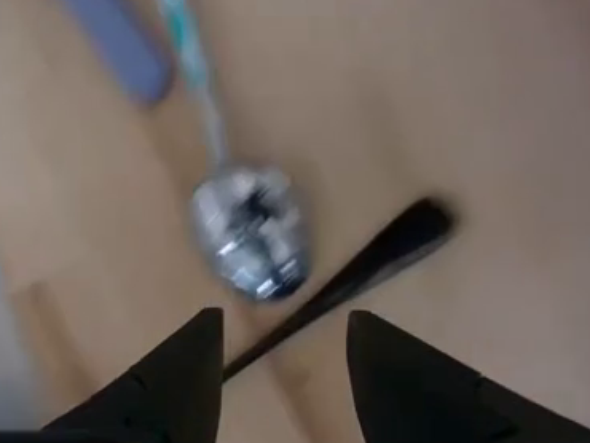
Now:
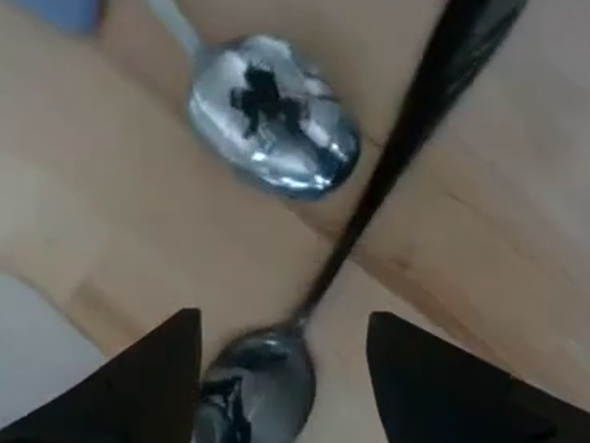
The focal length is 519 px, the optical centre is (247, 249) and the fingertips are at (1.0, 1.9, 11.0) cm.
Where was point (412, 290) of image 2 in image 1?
[300, 403]
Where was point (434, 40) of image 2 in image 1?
[384, 232]
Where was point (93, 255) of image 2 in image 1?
[60, 265]
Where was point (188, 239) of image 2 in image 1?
[143, 289]
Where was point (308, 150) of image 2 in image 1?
[265, 263]
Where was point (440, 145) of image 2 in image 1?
[360, 304]
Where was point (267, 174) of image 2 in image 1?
[223, 268]
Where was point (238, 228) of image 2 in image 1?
[185, 297]
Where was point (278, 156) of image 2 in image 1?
[239, 257]
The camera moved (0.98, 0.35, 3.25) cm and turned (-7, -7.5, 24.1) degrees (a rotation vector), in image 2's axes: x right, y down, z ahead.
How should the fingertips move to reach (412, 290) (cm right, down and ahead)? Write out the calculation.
Match in image 1: (300, 403)
Lens distortion: small
Corrected for the turn = (300, 403) rotated by (7, 7.5, -24.1) degrees = (412, 292)
Disparity in y = 292 - 290 = 2 px, too small to triangulate
Depth by eye ≈ 15.5 cm
Right of the camera = (x - centre x) · depth / focal length = (412 - 247) · 15.5 / 519 = 4.9 cm
Down from the camera = (y - centre y) · depth / focal length = (290 - 249) · 15.5 / 519 = 1.2 cm
From the fingertips = (right, down, depth) - fingertips = (4.9, 1.2, 15.5) - (1.0, 1.9, 11.0) = (3.9, -0.7, 4.5) cm
Would closing now pinch that exact spot? no
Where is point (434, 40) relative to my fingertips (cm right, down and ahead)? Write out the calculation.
Match in image 1: (384, 232)
Lens distortion: small
Corrected for the turn = (384, 232) rotated by (7, 7.5, -24.1) degrees = (427, 95)
Disparity in y = 95 - 40 = 55 px
Pixels from centre = 95 - 249 = -154 px
Depth = (focal length · move down - pixels from centre · move ahead) / disparity = (519 · 0.35 - (-154) · 3.25) / 55 = (181.65 - (-500.5)) / 55 = 682.15 / 55 = 12.4 cm
Right of the camera = (x - centre x) · depth / focal length = (434 - 247) · 12.4 / 519 = 4.5 cm
Down from the camera = (y - centre y) · depth / focal length = (40 - 249) · 12.4 / 519 = -5.0 cm
From the fingertips = (right, down, depth) - fingertips = (4.5, -5.0, 12.4) - (1.0, 1.9, 11.0) = (3.5, -6.9, 1.4) cm
Would closing now pinch that exact spot? no
